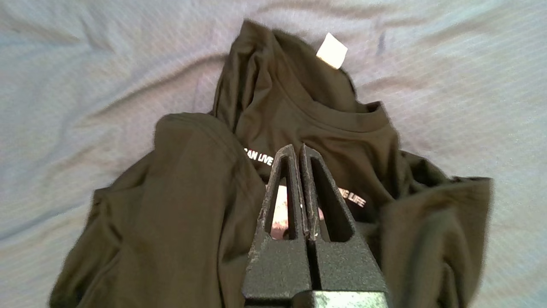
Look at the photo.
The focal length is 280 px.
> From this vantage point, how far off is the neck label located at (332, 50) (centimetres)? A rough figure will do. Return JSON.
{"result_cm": 29}
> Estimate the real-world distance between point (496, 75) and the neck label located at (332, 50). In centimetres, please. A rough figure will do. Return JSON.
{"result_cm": 18}
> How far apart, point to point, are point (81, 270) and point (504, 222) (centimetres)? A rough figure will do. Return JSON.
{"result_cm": 43}
